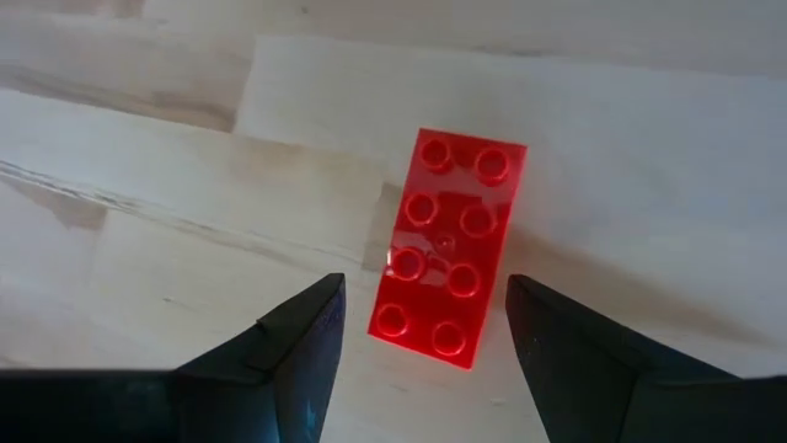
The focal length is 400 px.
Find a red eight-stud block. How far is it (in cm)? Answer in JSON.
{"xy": [449, 247], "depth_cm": 10.8}
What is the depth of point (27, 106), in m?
0.206
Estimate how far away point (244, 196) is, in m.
0.159
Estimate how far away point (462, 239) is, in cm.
10.7
